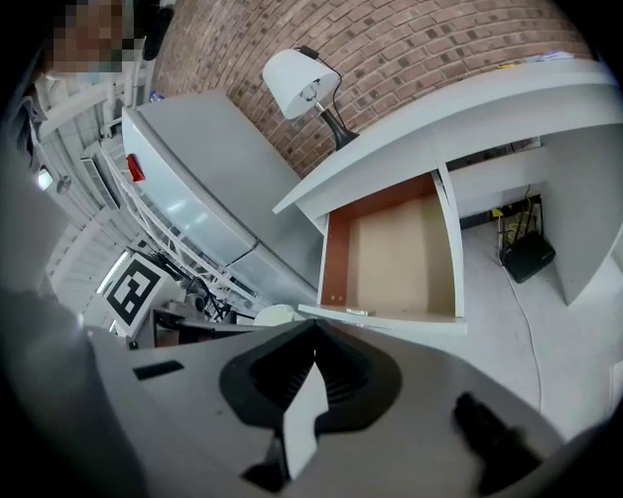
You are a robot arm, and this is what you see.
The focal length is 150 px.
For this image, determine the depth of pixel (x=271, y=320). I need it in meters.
I'd estimate 0.69 m.
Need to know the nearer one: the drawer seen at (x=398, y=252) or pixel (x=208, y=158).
The nearer one is the drawer seen at (x=398, y=252).
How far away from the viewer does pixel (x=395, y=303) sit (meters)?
I'd say 0.30 m.
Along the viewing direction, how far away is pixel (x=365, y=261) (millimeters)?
Pixel (x=365, y=261) sits about 402 mm away.
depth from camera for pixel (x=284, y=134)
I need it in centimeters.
About 74 cm from the camera.
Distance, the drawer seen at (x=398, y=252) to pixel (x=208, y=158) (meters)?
About 0.75 m apart.
